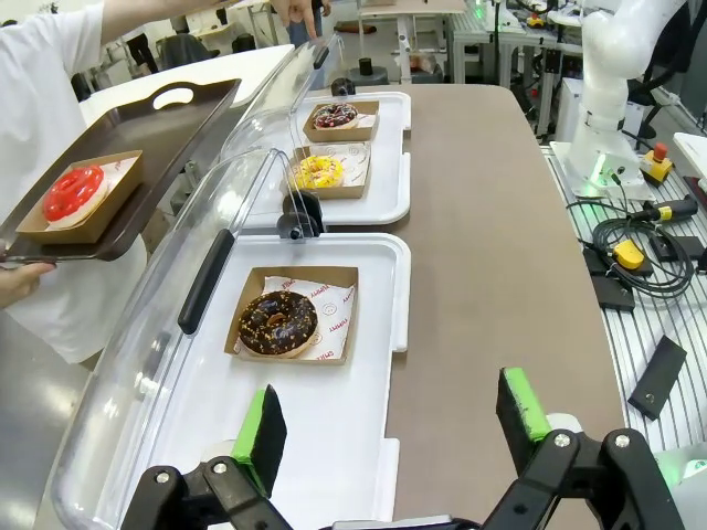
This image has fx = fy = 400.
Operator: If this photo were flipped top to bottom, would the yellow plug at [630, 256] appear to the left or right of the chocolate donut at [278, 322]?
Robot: right
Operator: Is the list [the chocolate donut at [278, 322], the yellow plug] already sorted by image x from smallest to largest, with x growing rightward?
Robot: yes
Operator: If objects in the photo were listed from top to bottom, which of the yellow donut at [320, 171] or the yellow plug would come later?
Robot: the yellow plug
